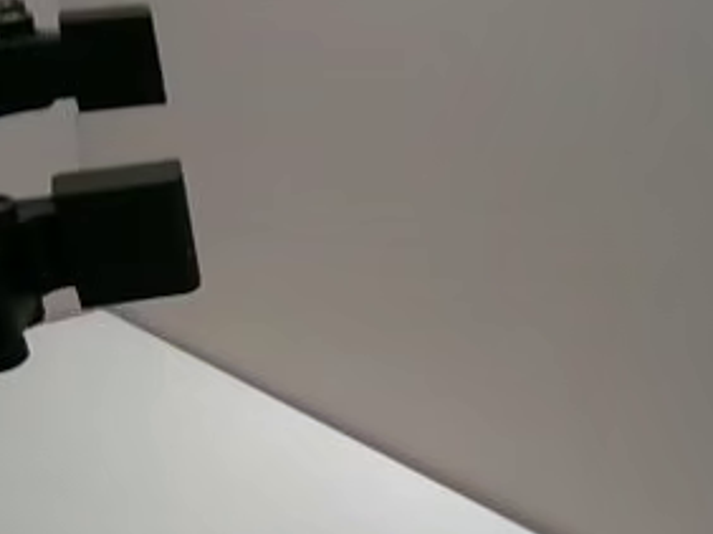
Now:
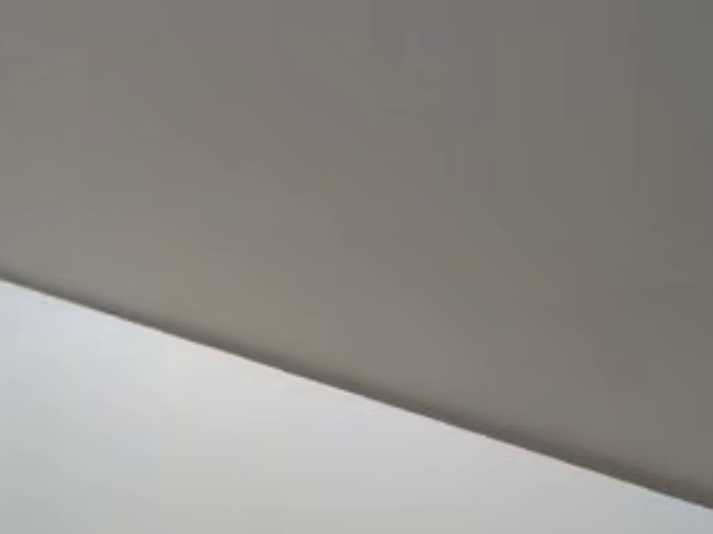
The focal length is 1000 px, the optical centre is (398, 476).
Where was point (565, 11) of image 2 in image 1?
out of view
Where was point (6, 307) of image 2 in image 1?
[250, 411]
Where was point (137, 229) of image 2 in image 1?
[379, 359]
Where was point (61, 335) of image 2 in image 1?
[293, 443]
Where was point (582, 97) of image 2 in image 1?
out of view
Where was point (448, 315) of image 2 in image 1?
[657, 481]
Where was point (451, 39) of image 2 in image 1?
[700, 229]
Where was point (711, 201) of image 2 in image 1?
out of view
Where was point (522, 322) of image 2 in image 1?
out of view
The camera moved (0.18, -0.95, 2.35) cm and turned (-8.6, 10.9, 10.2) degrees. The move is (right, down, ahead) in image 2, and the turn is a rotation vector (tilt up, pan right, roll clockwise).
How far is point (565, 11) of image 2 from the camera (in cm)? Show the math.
Match in image 1: out of view, so can't triangulate
Depth by eye ~ 40.3 cm
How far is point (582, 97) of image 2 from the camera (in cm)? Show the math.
Match in image 1: out of view, so can't triangulate
Depth by eye ~ 41.8 cm
